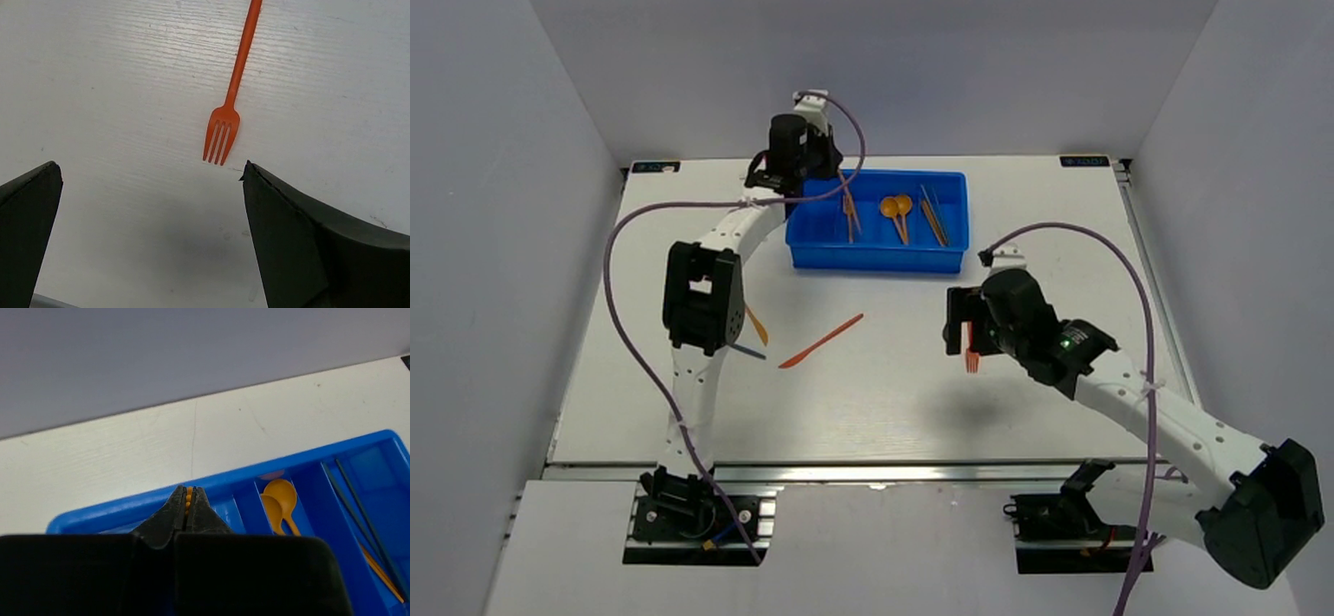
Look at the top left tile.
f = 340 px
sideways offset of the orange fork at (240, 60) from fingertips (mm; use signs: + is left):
-64
